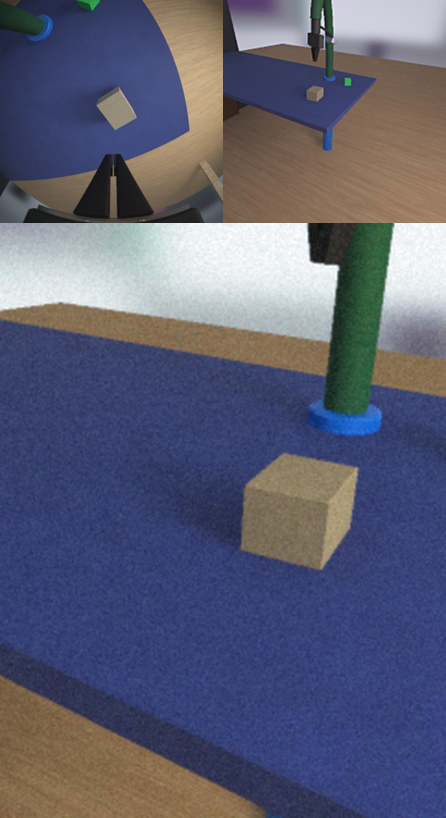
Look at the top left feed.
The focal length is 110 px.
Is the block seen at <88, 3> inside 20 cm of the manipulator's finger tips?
Nope.
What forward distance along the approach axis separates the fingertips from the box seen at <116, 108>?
About 15.3 cm.
